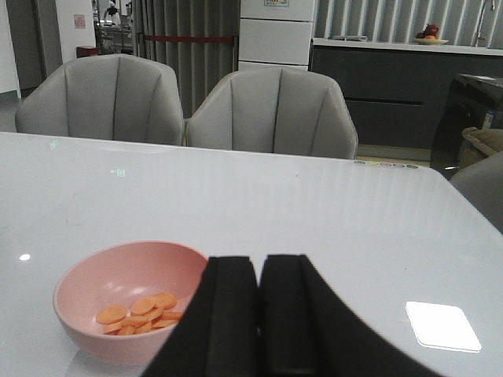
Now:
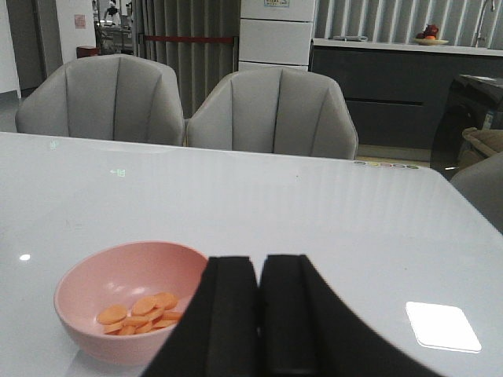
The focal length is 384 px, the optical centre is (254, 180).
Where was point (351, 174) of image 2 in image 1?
[351, 174]
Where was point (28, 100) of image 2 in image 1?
[28, 100]
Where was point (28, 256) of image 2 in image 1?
[28, 256]
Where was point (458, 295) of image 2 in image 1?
[458, 295]
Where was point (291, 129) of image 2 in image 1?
[291, 128]
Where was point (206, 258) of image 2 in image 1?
[206, 257]
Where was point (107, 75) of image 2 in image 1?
[106, 74]
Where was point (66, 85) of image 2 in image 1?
[65, 84]
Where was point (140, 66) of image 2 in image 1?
[140, 66]
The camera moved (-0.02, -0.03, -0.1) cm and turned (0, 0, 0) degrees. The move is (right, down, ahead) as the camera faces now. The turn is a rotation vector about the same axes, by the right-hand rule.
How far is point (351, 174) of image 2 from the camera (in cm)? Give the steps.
Same point in image 1: (351, 174)
Lens distortion: small
Without the rotation = (351, 174) rotated by (0, 0, 0) degrees = (351, 174)
Disparity in x = 351 - 351 = 0 px, too small to triangulate
Depth by eye ≈ 77.5 cm
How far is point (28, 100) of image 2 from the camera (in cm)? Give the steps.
Same point in image 1: (28, 100)
Lens distortion: small
Without the rotation = (28, 100) rotated by (0, 0, 0) degrees = (28, 100)
Disparity in x = 28 - 28 = 0 px, too small to triangulate
Depth by eye ≈ 107.6 cm
